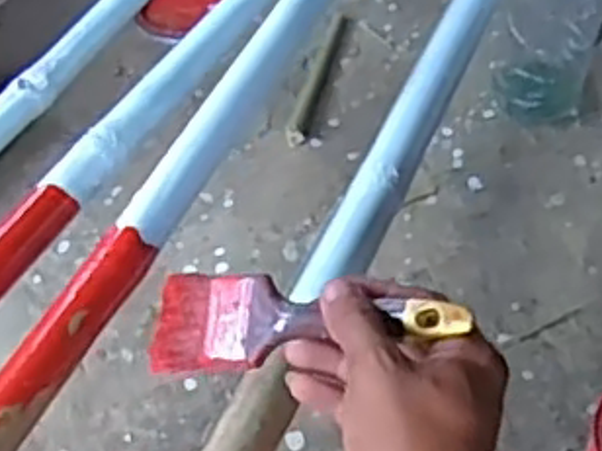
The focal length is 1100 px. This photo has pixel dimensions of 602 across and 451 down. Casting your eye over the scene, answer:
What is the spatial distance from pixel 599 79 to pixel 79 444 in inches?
24.05

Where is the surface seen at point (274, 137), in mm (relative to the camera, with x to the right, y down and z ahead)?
(-25, -82, 1025)

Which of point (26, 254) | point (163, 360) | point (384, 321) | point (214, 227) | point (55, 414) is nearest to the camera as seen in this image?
point (384, 321)

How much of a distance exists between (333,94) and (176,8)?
21.4 cm

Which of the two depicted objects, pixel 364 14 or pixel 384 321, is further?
pixel 364 14

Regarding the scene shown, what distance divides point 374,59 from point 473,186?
0.618 ft

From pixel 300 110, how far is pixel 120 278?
443 millimetres

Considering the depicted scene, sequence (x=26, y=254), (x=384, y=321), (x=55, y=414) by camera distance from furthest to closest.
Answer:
(x=55, y=414)
(x=26, y=254)
(x=384, y=321)

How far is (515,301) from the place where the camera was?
2.958ft

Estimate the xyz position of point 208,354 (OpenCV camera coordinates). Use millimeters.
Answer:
(-48, 66, 570)

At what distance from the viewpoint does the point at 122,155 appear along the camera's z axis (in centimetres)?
74.8

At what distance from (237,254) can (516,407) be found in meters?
0.261

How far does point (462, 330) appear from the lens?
0.501 meters

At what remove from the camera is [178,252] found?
0.939 m

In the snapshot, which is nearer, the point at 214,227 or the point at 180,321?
the point at 180,321

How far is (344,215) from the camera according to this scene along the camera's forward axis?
729 mm

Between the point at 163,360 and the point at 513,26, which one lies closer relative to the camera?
the point at 163,360

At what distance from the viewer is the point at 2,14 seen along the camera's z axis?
1.136 meters

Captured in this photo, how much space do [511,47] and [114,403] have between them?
1.593 feet

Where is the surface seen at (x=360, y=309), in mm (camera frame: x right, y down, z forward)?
(27, 38, 504)

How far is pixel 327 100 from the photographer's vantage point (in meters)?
1.057

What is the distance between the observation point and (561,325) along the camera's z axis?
2.901 feet

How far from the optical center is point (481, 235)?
95.6 cm
